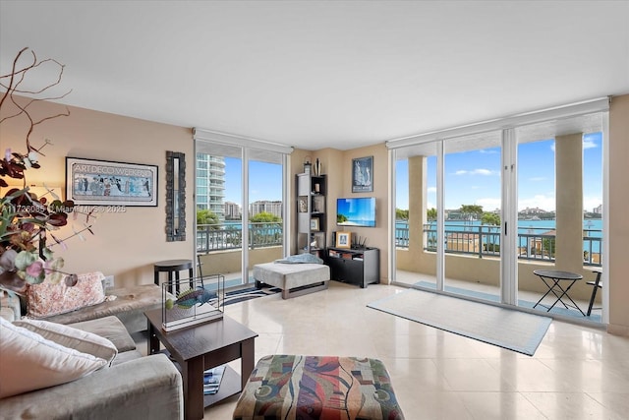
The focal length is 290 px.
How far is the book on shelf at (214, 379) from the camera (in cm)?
220.1
